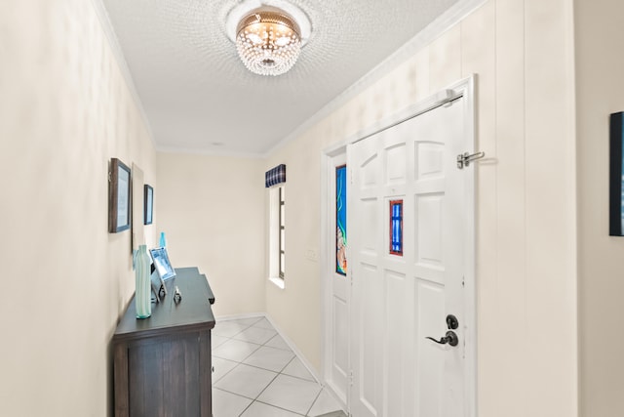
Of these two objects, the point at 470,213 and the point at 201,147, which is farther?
the point at 201,147

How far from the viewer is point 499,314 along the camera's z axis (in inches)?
49.6

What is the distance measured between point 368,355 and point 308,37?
2030 mm

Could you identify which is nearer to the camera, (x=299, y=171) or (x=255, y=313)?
(x=299, y=171)

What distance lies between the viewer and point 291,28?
1.49 m

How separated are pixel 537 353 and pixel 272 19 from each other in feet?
5.67

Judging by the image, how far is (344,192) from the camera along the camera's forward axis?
259 cm

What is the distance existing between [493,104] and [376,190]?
91 cm

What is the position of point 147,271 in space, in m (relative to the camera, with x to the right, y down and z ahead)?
(-0.93, 0.35, 1.78)

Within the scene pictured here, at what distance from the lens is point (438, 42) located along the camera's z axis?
5.16 feet

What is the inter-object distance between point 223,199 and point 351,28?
358 cm

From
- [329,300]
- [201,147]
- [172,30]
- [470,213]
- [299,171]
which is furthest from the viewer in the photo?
[201,147]

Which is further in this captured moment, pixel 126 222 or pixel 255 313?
pixel 255 313

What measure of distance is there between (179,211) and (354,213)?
10.1 ft

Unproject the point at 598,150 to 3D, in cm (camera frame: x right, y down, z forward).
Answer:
(88, -18, 97)

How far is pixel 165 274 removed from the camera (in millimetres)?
2600

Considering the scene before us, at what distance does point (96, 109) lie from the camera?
1356 millimetres

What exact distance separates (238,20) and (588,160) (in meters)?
1.52

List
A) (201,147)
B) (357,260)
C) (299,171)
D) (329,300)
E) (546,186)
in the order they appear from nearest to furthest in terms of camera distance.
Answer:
1. (546,186)
2. (357,260)
3. (329,300)
4. (299,171)
5. (201,147)

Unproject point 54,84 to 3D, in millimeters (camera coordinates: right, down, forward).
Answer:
(-739, -355, 904)

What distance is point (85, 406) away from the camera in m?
1.15

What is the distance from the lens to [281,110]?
2.86 m

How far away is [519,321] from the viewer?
119 cm
